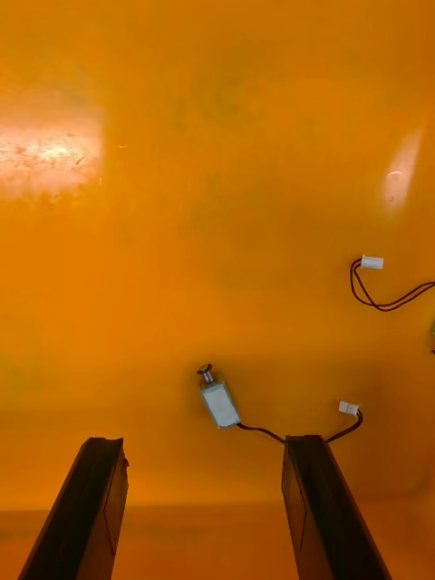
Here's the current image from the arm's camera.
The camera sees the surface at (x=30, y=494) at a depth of 163 millimetres.
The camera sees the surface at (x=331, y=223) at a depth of 143 millimetres.
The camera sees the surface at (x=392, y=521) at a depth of 176 millimetres.
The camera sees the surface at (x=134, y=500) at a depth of 170 millimetres.
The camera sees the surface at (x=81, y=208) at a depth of 132 millimetres.
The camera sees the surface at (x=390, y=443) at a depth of 176 millimetres.
